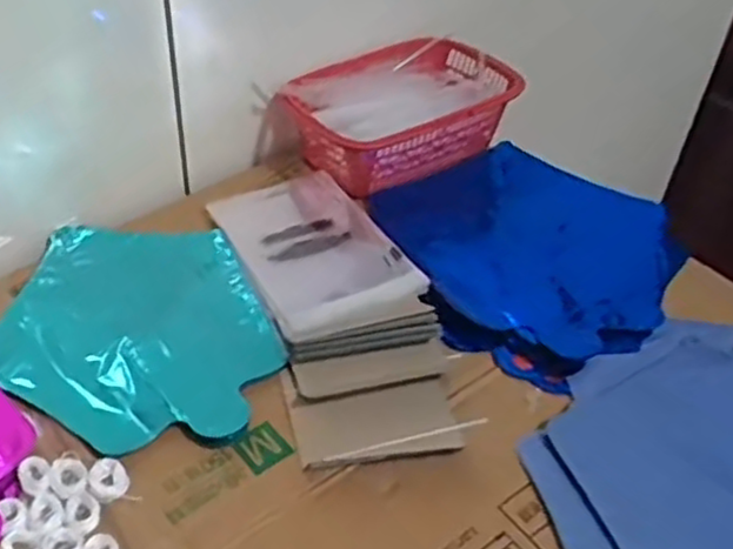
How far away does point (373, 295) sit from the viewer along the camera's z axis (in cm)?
68.0

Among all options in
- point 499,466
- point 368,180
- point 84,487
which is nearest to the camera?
point 84,487

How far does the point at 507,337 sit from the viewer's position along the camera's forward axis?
0.663 meters

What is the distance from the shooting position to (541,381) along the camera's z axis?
650mm

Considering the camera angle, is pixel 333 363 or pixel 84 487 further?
pixel 333 363

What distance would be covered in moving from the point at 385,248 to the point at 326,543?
280 mm

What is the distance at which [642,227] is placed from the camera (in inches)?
31.49

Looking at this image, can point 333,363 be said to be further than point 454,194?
No

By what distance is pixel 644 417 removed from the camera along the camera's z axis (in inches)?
25.18

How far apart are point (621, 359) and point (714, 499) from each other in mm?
122

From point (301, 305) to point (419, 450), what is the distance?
15.9cm

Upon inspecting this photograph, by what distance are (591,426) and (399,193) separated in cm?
30.0

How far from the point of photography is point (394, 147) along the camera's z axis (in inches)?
30.10

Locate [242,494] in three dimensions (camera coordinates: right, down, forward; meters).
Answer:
(-0.083, 0.147, 0.545)

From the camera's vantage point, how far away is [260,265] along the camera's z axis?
0.690 meters

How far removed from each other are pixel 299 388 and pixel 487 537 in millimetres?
162

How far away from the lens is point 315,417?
0.598m

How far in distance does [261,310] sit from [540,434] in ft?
0.735

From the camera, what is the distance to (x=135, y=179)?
74.9 centimetres

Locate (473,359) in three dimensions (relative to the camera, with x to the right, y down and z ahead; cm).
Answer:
(7.9, 6.4, 64.5)

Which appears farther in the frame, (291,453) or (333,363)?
(333,363)

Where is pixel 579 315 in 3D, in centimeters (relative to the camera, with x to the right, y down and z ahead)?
(16.5, 3.2, 68.6)

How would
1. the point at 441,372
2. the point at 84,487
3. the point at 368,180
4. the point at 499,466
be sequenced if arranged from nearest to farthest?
the point at 84,487 → the point at 499,466 → the point at 441,372 → the point at 368,180
